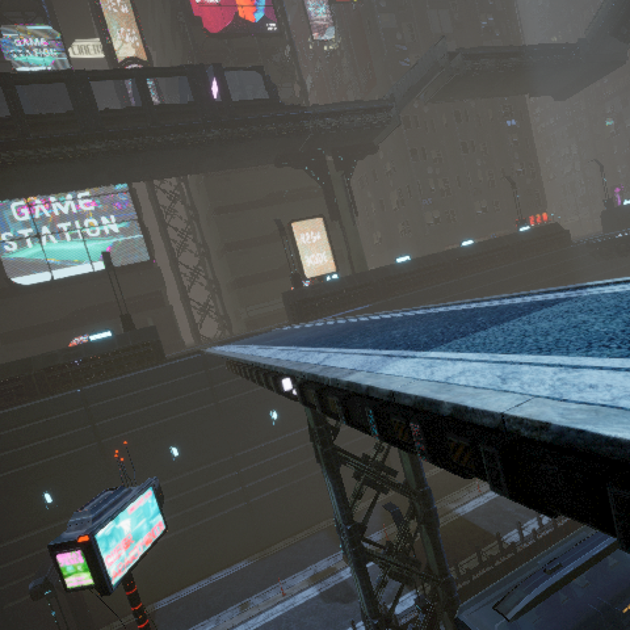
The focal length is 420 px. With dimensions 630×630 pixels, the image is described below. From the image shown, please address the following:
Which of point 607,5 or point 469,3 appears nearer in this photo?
point 607,5

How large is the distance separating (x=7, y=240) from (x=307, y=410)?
92.3ft

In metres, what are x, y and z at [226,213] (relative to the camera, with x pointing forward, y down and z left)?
(36.26, -8.34, 7.29)

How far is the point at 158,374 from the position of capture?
22.3 metres

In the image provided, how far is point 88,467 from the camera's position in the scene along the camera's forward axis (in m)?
21.2

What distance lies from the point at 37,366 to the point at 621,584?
2523 cm

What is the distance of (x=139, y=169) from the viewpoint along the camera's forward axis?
26.1 meters

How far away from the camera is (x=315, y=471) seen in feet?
81.5

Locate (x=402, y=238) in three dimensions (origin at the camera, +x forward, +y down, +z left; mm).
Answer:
(43404, -7719, -9063)

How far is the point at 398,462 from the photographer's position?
88.2 ft

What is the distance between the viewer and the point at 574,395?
7.83 feet

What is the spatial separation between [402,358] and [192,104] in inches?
961

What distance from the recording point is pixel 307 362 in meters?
6.92

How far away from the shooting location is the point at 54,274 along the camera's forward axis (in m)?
30.4

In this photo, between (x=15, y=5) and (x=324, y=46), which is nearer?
(x=15, y=5)

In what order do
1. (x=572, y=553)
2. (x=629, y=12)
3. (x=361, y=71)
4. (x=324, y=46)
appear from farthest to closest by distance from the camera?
(x=324, y=46) > (x=361, y=71) > (x=629, y=12) > (x=572, y=553)

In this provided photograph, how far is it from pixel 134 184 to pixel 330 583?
71818 mm

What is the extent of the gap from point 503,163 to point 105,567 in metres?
47.7

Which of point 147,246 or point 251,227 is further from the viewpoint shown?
point 251,227

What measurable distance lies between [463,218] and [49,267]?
3646 centimetres

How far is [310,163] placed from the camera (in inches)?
1177

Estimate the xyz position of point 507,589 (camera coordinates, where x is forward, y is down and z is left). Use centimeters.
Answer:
(1558, 1097, -768)

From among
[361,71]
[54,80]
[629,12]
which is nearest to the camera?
[54,80]
